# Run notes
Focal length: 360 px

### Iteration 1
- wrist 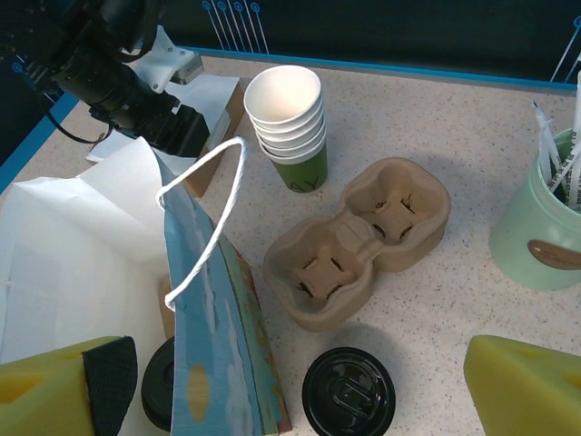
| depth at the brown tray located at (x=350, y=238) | 14.9 inches |
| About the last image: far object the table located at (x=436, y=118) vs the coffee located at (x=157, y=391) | the table |

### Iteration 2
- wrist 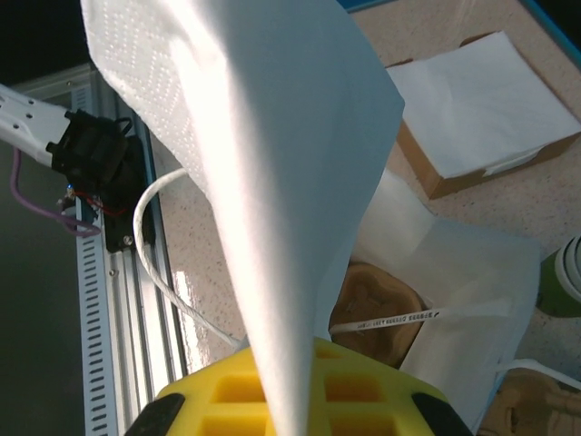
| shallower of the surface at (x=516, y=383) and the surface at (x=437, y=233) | the surface at (x=437, y=233) |
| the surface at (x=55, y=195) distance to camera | 22.8 inches |
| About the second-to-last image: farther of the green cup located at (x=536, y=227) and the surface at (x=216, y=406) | the green cup located at (x=536, y=227) |
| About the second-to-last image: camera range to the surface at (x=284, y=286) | 14.6 inches |
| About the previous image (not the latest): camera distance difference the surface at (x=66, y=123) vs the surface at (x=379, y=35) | 5.6 inches |
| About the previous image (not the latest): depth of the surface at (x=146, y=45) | 13.5 inches |
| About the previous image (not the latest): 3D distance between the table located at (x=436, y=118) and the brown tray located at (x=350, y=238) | 11.5 inches |
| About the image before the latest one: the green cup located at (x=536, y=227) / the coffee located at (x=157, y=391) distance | 14.7 inches |
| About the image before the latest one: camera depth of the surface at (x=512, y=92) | 21.2 inches |
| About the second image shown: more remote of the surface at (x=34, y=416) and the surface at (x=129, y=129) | the surface at (x=129, y=129) |
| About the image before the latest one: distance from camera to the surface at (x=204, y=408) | 7.7 inches |
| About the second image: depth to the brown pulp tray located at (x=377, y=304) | 17.4 inches |
